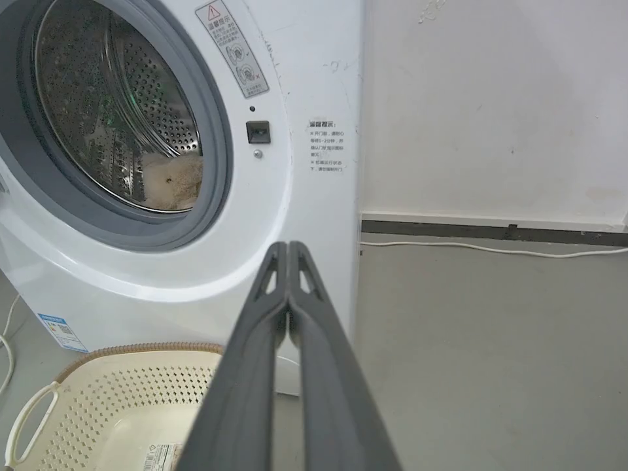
The grey warning label at (232, 49) to the surface at (151, 302), how far?
A: 57.8 cm B: 37.7 cm
Answer: B
what's the real distance the surface at (28, 407) to the surface at (286, 421)
A: 19.8 cm B: 38.4 cm
Answer: B
What's the camera's distance to the surface at (319, 35)?
A: 39.0 cm B: 23.9 cm
Answer: B
does the surface at (286, 421) sit further than 100 cm away from the lens
A: No B: Yes
Answer: A
Depth-wise, the grey warning label at (232, 49) or the surface at (28, 407): which comes first?
A: the grey warning label at (232, 49) B: the surface at (28, 407)
Answer: A
What distance separates the surface at (394, 286) from the camera?
A: 80.8 cm B: 158.7 cm C: 41.1 cm
Answer: A
